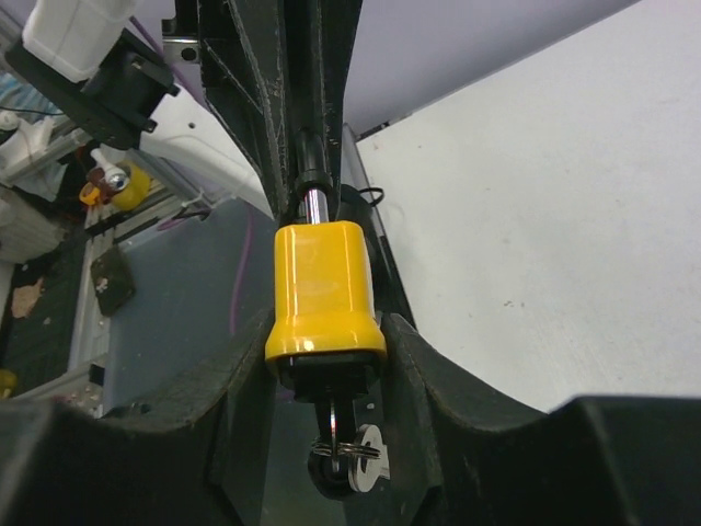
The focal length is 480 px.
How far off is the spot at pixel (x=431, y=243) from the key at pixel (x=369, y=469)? 53.2 cm
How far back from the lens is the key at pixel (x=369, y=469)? 11.1 cm
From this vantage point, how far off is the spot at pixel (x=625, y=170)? 56.7 cm
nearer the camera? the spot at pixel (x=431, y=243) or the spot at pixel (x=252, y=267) The spot at pixel (x=431, y=243)
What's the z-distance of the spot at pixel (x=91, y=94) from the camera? 42.3 cm
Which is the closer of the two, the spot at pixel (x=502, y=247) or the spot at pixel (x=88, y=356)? The spot at pixel (x=502, y=247)
